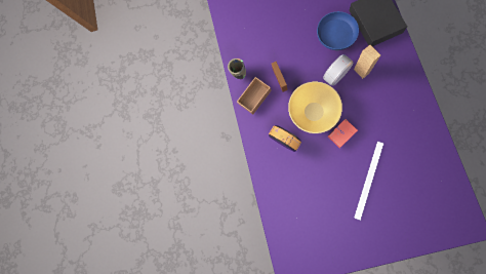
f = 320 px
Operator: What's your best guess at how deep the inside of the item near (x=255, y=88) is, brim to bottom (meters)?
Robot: 0.032
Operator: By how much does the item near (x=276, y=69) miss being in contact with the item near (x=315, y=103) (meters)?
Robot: 0.029
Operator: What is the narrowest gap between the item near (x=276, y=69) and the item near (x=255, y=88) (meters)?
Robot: 0.028
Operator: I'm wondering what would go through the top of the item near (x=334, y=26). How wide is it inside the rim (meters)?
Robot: 0.111
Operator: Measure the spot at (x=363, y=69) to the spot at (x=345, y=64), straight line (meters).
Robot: 0.058
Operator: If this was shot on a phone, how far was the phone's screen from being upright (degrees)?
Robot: 78
